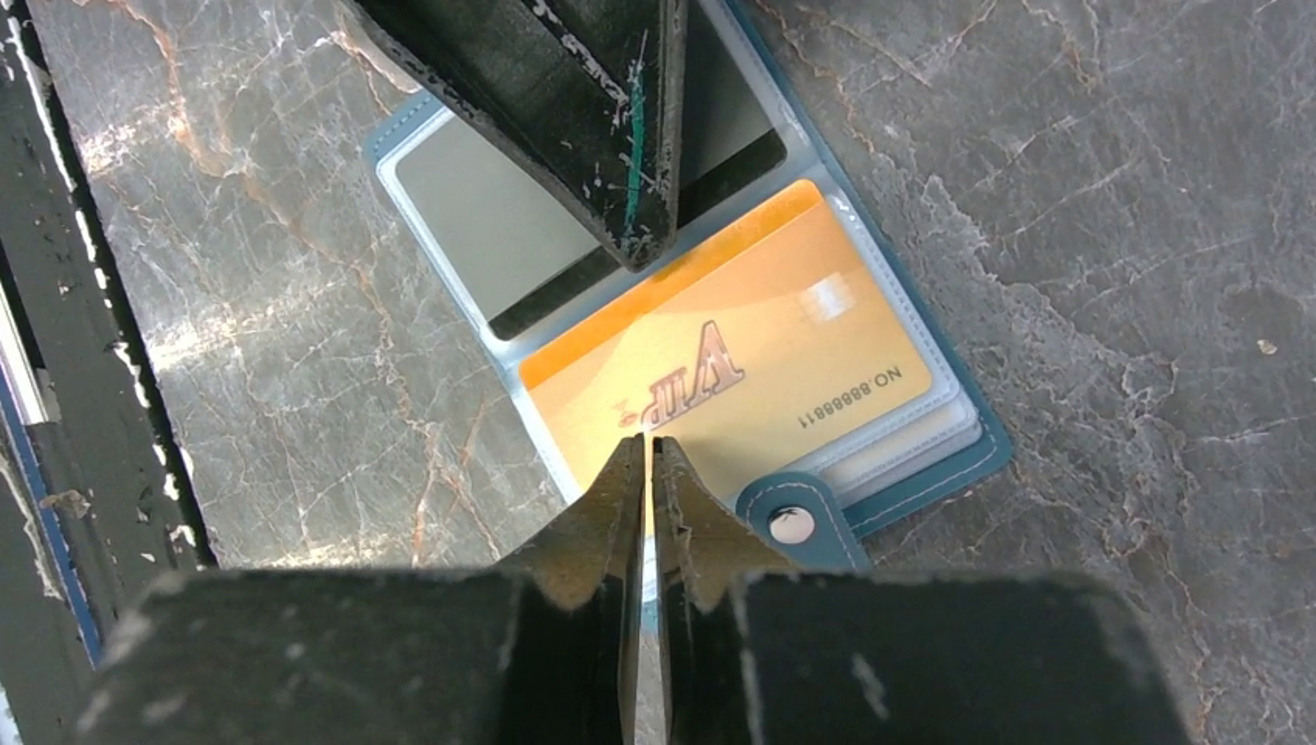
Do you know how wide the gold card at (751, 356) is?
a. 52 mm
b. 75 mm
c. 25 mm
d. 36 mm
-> a. 52 mm
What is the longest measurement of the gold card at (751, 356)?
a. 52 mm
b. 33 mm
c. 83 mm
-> c. 83 mm
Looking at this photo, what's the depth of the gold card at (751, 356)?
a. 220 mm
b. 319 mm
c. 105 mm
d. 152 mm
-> d. 152 mm
